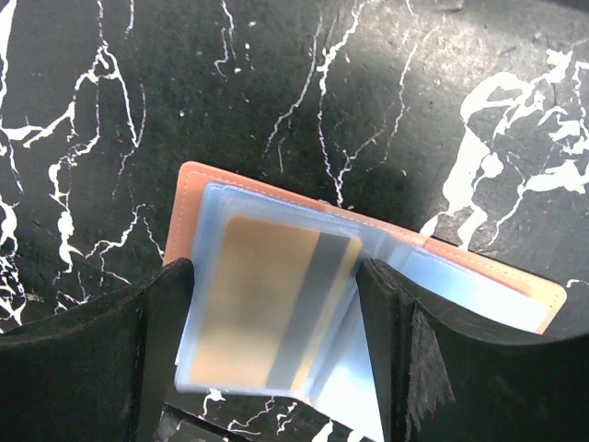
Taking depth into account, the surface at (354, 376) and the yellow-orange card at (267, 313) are 5cm apart.
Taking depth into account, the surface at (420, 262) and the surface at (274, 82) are 9cm apart.
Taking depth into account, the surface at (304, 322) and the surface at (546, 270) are 10cm apart.
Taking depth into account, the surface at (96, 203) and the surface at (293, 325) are 11cm apart.
